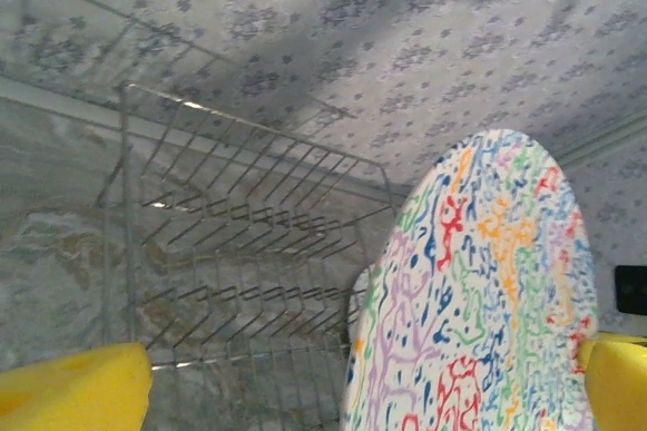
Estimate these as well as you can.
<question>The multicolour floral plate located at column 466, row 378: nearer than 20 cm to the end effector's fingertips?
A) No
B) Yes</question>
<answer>B</answer>
